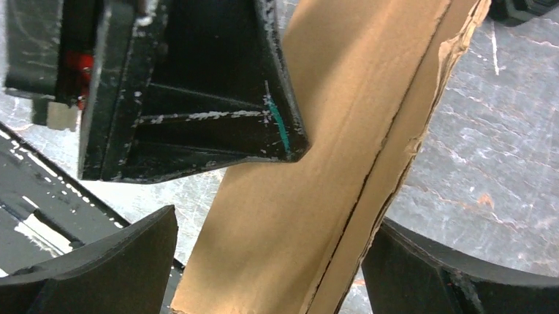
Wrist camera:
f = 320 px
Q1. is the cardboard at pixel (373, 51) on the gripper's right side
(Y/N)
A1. Y.

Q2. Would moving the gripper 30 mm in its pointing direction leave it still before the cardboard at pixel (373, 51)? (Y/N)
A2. Y.

